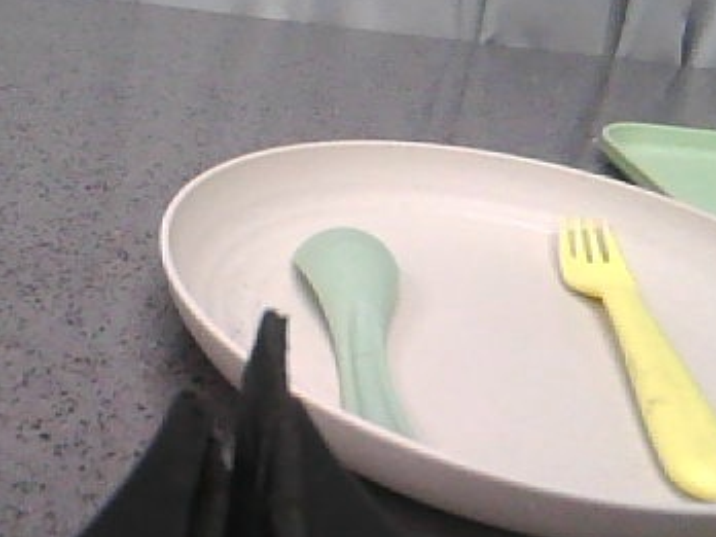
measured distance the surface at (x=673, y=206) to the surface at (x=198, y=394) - 0.218 m
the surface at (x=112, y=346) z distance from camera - 0.298 m
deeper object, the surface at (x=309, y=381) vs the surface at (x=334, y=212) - The surface at (x=334, y=212)
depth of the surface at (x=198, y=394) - 0.285 m
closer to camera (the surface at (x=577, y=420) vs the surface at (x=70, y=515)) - The surface at (x=70, y=515)
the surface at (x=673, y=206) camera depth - 0.410 m
